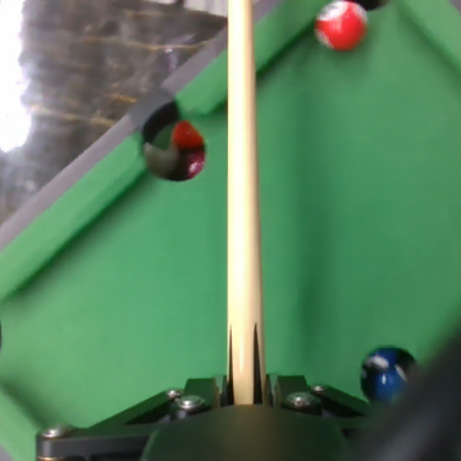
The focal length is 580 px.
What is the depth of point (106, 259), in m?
0.311
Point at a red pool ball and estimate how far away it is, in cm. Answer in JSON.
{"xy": [336, 27], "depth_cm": 30.9}
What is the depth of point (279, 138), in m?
0.323
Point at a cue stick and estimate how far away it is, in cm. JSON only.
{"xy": [245, 309], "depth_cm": 17.1}
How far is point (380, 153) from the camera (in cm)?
32.6
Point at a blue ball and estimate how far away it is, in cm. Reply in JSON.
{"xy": [387, 365], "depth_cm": 32.7}
